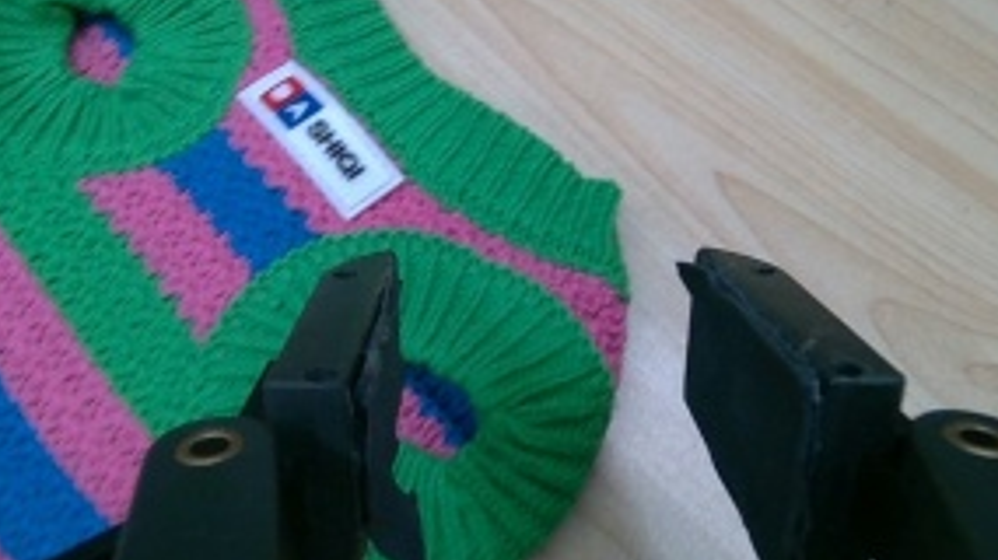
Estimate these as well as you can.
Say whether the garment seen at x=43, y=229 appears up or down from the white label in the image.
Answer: Down
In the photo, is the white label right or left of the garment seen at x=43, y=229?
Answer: Right
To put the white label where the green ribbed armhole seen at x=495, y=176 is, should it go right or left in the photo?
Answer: Right
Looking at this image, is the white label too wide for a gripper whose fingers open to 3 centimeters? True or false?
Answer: False
